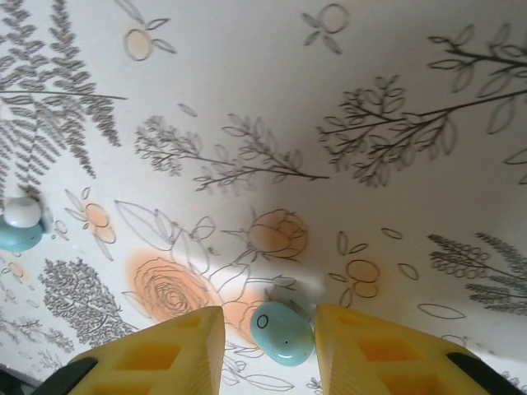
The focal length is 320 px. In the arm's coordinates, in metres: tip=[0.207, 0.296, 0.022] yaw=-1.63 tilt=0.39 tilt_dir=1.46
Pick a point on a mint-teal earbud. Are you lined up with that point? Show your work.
Mint-teal earbud: at (282, 332)
Going straight down, the gripper lands at: (284, 292)
Offset right in the picture ≈ 0.003 m
Offset up in the picture ≈ -0.009 m
Picture right, in the arm's axes = (cos(yaw), sin(yaw)) = (cos(-1.63), sin(-1.63)) = (-0.059, -0.998)
Picture up, in the arm's axes = (-sin(yaw), cos(yaw)) = (0.998, -0.059)
Move = offset right * picture right + offset up * picture up = 0.003 * (-0.059, -0.998) + (-0.009) * (0.998, -0.059) = (-0.009, -0.002) m
New position = tip + move = (0.207, 0.296) + (-0.009, -0.002) = (0.198, 0.294) m
Distance to move = sqrt((-0.009)^2 + (-0.002)^2) = 0.009 m
Lined up (within 0.02 m)? 0.009 < 0.02, so yes
